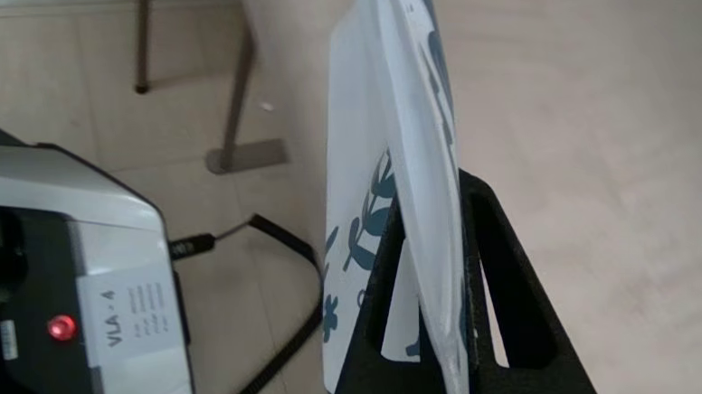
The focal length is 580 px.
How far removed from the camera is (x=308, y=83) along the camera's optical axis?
0.883ft

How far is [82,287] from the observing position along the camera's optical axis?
670mm

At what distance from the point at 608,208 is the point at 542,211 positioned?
0.038 meters

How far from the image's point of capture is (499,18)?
0.946ft

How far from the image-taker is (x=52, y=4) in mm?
1056

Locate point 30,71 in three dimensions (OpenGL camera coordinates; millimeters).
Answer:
(-528, 208, -1006)

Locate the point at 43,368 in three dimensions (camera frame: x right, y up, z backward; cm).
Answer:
(-32.3, -18.2, -63.7)

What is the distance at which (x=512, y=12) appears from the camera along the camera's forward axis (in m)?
0.292

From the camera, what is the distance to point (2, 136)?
2.375 feet

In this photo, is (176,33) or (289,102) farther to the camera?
(176,33)

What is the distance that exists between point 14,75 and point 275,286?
551mm

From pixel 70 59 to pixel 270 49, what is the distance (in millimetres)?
870

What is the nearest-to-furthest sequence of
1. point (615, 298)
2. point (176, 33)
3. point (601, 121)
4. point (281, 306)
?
point (615, 298), point (601, 121), point (281, 306), point (176, 33)

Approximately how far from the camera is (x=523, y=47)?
0.940 feet

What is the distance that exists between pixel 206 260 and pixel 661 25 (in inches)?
31.23

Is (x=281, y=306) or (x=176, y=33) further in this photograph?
(x=176, y=33)

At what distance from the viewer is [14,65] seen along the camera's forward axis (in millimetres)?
1003

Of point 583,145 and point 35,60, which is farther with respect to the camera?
point 35,60

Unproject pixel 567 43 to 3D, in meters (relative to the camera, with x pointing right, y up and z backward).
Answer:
(0.113, 0.080, -0.296)

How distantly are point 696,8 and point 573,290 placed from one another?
206mm

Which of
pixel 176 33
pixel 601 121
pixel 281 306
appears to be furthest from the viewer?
pixel 176 33

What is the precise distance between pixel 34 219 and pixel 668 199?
0.654 meters

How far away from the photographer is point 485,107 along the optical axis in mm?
269
